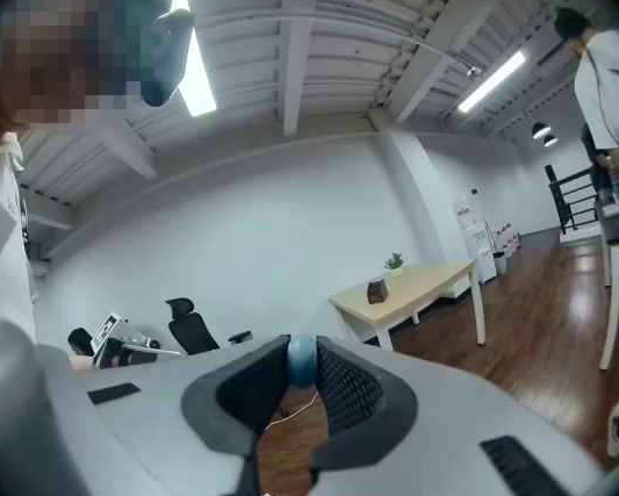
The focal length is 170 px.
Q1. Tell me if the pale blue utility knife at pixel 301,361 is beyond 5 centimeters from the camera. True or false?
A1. true

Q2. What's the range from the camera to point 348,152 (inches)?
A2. roughly 70.0 inches

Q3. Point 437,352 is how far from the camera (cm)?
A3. roughly 111.2 centimeters

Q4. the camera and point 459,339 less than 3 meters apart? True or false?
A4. true

